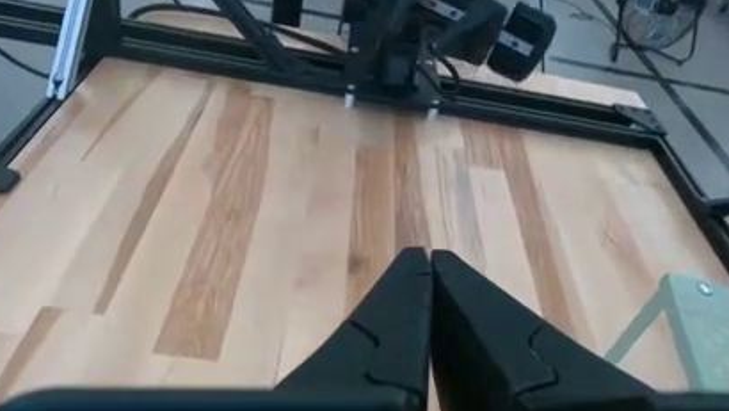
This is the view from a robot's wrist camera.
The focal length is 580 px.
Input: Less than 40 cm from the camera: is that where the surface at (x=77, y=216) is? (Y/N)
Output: N.
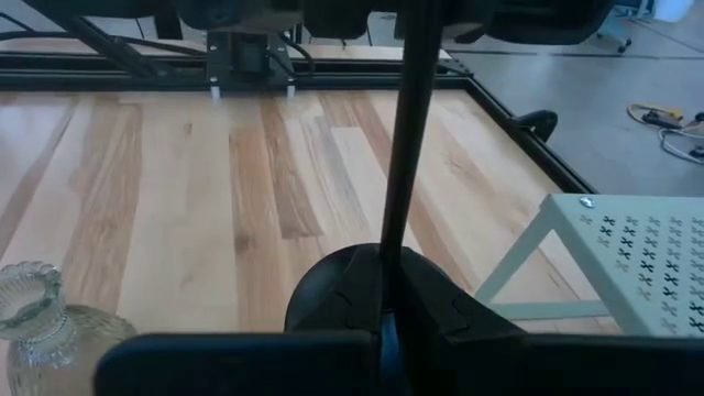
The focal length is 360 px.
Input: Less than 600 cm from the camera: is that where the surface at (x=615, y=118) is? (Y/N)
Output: Y.
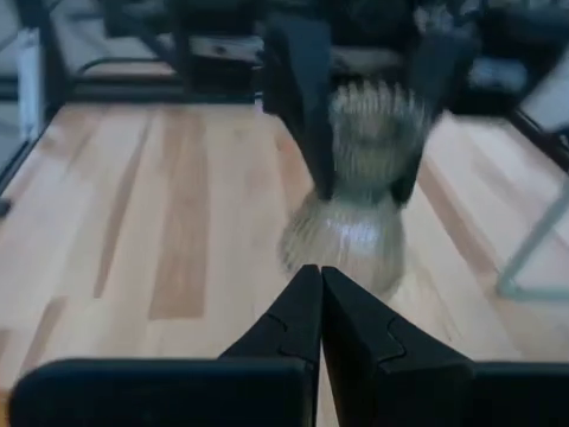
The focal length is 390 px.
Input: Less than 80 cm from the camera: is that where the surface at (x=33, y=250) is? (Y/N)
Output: Y.
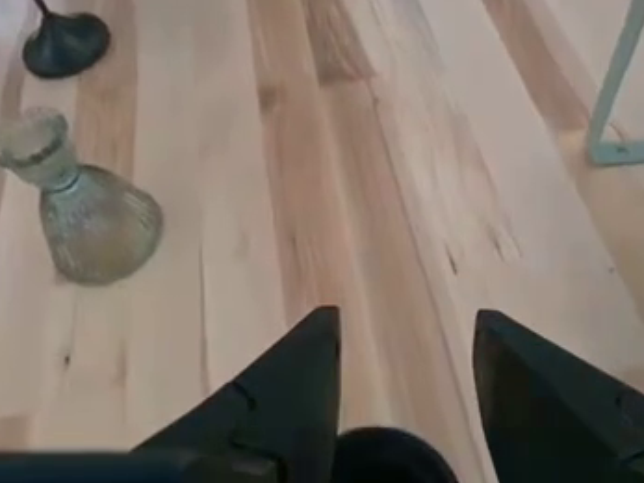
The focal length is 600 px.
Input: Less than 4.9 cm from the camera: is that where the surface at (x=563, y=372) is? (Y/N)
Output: N.
